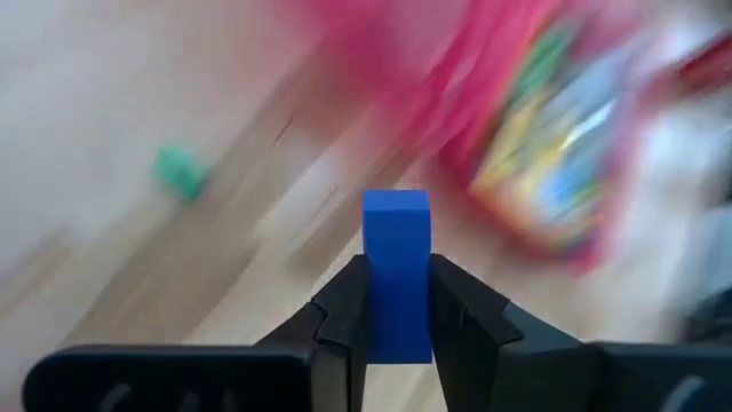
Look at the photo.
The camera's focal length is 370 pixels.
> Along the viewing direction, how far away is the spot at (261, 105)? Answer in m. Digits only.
0.193
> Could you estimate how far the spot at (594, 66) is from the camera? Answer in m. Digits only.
0.327
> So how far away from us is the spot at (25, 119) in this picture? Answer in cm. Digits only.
14.7
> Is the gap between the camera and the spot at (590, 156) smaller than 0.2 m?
no
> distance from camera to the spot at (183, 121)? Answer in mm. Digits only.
175
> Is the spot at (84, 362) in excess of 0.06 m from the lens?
no
